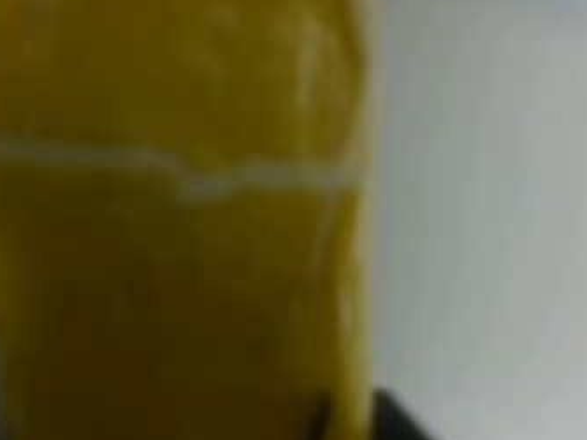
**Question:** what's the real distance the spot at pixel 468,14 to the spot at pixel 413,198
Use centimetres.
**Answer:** 4.9 centimetres

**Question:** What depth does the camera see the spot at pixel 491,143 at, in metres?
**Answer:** 0.284 metres

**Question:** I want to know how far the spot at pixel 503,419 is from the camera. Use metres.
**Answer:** 0.298 metres

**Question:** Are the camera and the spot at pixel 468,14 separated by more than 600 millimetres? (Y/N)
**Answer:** N

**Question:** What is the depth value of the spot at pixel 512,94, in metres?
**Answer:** 0.281 metres

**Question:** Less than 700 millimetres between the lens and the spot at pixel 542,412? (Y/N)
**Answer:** Y

